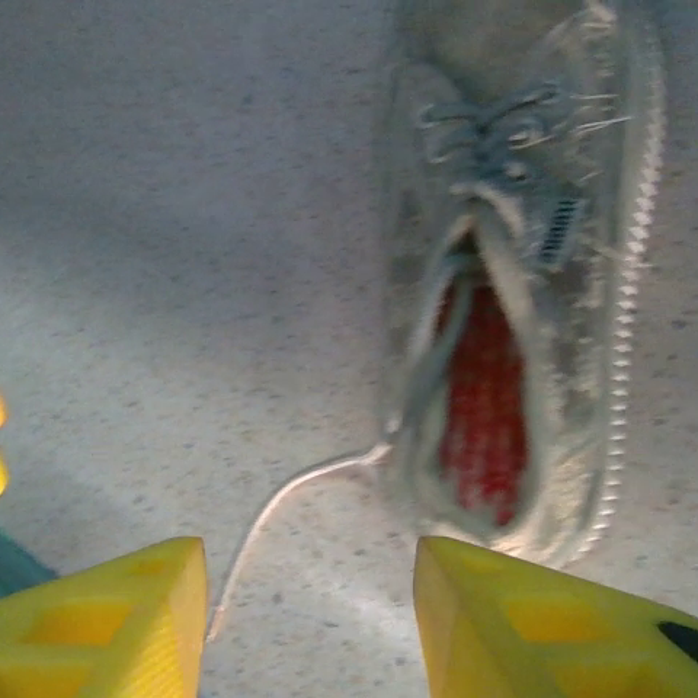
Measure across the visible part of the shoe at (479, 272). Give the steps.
Physical size ≈ 9.0 cm
Opposite edges: (388, 265), (636, 286)
Apparent size = sqrt((636 - 388)^2 + (286 - 265)^2) = 249 px
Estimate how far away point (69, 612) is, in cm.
7.2
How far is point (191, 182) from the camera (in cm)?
32.2
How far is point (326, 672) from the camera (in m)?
0.249
